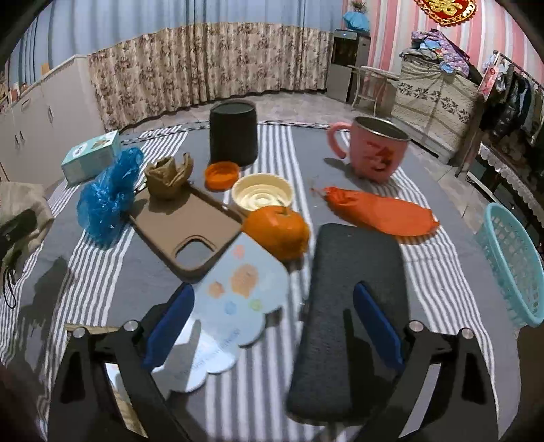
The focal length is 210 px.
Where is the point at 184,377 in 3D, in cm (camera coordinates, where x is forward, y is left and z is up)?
(9.4, 5.5, -9.5)

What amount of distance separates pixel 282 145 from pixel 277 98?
2245 mm

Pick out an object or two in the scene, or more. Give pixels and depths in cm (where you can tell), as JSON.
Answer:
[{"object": "brown paper wad", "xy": [168, 175], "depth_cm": 18.1}, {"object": "teal basket", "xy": [513, 269]}, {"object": "orange lid", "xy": [221, 175], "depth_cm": 23.3}, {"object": "black cup", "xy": [233, 133], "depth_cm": 22.4}, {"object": "orange wrapper", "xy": [377, 213], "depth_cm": 20.1}, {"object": "pale blue cloud-shaped paper card", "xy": [235, 306], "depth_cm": 12.8}]

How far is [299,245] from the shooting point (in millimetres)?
152

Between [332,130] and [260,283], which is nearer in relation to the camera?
[260,283]

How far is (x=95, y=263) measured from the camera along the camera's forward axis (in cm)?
14.8

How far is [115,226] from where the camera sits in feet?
0.542

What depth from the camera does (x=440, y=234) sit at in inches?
7.55

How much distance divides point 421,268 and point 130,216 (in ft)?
0.973

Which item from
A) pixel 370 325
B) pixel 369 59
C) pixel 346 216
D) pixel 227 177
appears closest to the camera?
pixel 370 325

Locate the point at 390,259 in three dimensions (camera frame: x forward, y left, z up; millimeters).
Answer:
(151, -97, -30)

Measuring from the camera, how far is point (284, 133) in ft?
1.062

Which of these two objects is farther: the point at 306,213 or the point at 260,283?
the point at 306,213

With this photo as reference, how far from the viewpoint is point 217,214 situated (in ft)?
0.647

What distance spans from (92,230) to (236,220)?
0.149m

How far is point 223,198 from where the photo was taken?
216mm

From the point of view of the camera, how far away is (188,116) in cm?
171.1

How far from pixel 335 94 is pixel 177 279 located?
291.3cm
